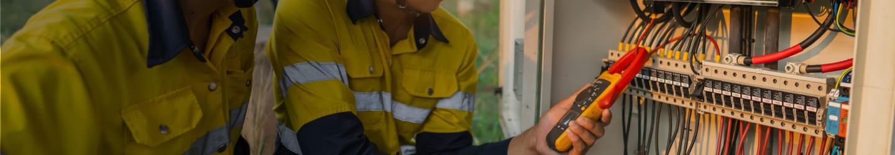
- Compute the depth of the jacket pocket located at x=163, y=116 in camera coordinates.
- roughly 5.9 feet
